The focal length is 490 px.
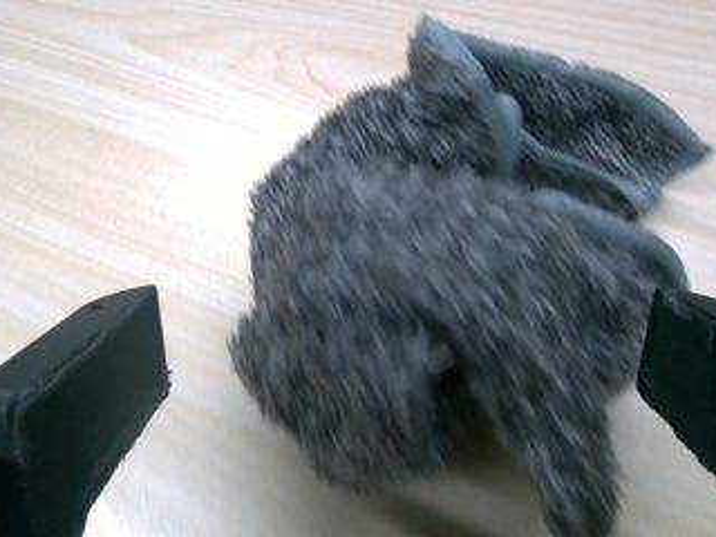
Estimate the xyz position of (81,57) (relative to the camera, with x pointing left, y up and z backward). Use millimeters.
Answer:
(131, 101, -229)

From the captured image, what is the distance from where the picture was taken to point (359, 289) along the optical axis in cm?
8.6

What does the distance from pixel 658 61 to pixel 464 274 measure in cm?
18.1

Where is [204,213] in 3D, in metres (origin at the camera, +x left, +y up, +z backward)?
(0.057, 0.020, -0.180)

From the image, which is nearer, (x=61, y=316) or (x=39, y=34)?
(x=61, y=316)

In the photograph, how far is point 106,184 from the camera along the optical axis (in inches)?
7.50

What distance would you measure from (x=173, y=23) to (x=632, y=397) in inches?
9.87

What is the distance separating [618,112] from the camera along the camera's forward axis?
6.34 inches

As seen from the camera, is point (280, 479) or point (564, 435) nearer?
point (564, 435)

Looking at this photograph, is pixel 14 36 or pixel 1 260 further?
pixel 14 36

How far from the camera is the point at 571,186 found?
0.161m

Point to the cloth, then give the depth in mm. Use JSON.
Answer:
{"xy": [455, 278], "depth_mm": 85}

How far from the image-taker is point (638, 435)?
133 mm

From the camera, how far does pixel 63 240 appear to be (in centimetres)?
17.9

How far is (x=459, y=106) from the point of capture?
124 mm

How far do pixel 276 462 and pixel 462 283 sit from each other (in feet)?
0.278

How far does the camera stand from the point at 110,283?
16.9cm

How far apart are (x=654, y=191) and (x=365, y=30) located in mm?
142
